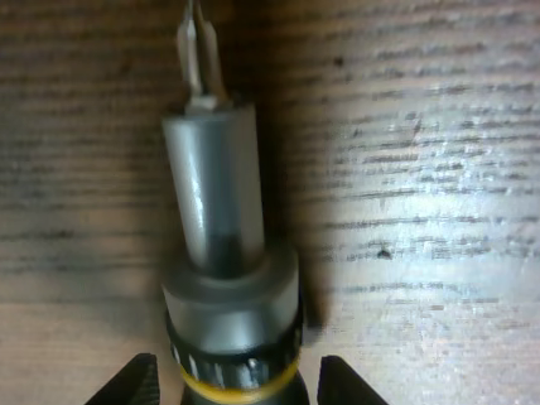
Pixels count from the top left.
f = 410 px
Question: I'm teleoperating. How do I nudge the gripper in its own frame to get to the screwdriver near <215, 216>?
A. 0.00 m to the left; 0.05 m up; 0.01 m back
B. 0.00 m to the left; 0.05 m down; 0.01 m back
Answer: A

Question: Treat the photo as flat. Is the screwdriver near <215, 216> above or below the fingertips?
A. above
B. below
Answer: A

